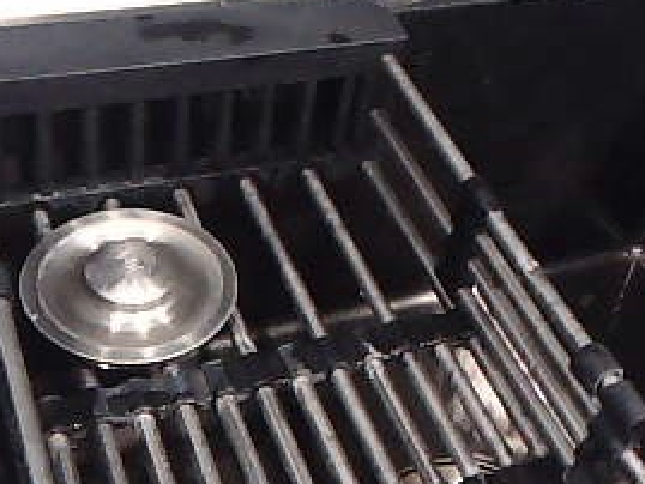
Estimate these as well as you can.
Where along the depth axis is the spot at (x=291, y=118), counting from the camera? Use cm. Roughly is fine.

51

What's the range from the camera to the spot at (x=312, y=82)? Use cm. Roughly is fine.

49

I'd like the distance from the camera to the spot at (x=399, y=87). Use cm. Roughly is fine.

48

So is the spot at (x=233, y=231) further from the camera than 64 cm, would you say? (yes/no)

no

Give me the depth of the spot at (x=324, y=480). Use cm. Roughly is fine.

42

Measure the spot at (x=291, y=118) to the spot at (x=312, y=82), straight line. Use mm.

22

